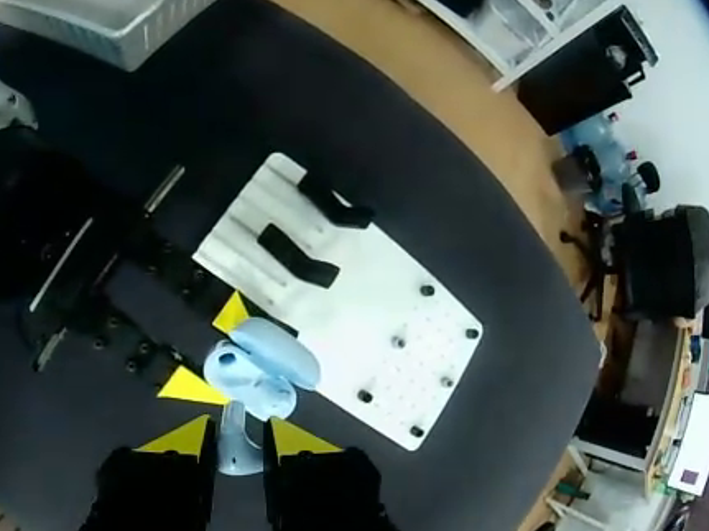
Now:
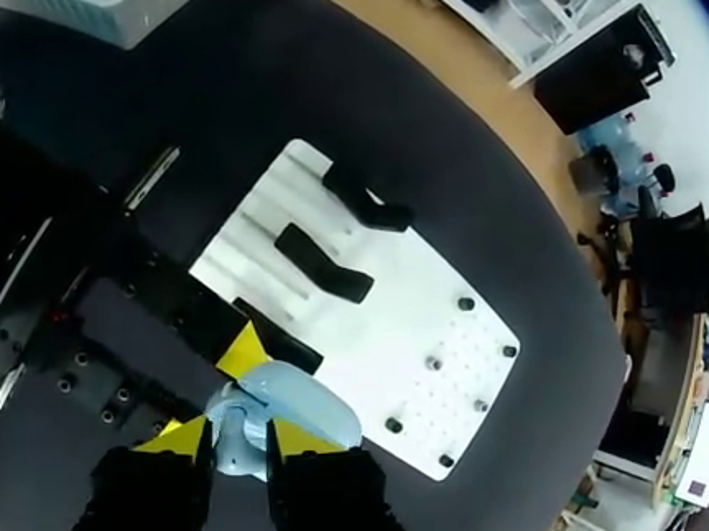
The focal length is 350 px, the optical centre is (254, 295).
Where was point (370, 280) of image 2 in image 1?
[337, 269]
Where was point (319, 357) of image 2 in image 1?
[296, 331]
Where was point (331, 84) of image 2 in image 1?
[307, 102]
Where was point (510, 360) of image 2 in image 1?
[473, 342]
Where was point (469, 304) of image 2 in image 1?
[430, 291]
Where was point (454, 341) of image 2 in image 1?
[418, 323]
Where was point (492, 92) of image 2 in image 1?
[474, 97]
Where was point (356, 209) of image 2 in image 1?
[326, 210]
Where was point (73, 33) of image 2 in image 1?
[80, 54]
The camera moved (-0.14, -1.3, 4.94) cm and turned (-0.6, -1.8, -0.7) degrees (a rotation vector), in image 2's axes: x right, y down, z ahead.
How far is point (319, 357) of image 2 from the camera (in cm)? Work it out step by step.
Same point in image 1: (296, 331)
Lens distortion: small
Corrected for the turn = (296, 331) rotated by (0.6, 1.8, 0.7) degrees = (307, 328)
Parallax in y = 328 − 357 = -29 px
Pixels from centre = 328 − 295 = 33 px
Depth = (focal length × move down − pixels from centre × move ahead) / parallax = (350 × (-1.3) − 33 × 4.94) / (-29) = (-455 − 163.02) / (-29) = -618.02 / (-29) = 21.3 cm
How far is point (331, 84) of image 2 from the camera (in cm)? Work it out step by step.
Same point in image 1: (307, 102)
Lens distortion: too large to triangulate
Depth by eye ≈ 26.3 cm
